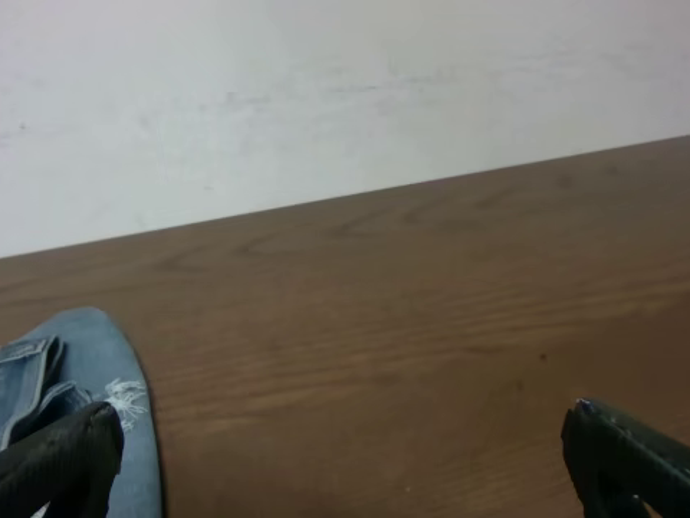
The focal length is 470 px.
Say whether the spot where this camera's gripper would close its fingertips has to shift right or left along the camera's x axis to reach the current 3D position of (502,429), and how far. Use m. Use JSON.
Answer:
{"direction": "right", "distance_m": 0.103}

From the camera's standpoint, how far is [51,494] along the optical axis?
0.238 feet

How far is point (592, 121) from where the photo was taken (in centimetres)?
71.5

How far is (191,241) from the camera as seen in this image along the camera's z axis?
21.87 inches

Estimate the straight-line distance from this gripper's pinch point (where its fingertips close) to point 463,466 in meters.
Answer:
0.217

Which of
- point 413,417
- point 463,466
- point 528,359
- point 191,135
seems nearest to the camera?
point 463,466

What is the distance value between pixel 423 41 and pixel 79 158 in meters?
0.428

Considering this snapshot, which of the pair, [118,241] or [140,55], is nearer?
[140,55]

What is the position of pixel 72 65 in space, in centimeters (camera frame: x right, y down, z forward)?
(-28.0, -19.9, 47.5)

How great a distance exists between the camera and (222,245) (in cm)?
54.0

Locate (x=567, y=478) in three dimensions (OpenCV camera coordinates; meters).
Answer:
(0.128, 0.127, 0.268)

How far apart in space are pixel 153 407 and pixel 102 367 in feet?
0.149

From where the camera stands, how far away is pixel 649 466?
7.0 cm

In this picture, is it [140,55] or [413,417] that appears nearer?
[413,417]

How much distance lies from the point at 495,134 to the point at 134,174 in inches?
19.12

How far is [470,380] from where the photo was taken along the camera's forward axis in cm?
33.9

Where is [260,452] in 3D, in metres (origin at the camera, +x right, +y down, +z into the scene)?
(-0.054, 0.123, 0.296)

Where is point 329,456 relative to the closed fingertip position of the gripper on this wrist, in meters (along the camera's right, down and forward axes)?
(-0.008, 0.089, 0.195)

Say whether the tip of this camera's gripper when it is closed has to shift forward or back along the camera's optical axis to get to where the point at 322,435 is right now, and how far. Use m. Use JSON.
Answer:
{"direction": "forward", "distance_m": 0.209}

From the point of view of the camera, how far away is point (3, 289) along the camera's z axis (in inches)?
18.97

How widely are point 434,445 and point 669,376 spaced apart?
18.2 cm

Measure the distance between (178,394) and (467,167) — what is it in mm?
511

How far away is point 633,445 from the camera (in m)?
0.075

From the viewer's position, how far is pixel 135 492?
0.251 meters

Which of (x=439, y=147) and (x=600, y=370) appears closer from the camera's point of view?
(x=600, y=370)

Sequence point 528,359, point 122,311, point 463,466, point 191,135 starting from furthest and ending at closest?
point 191,135
point 122,311
point 528,359
point 463,466

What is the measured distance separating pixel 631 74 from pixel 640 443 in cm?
79.2
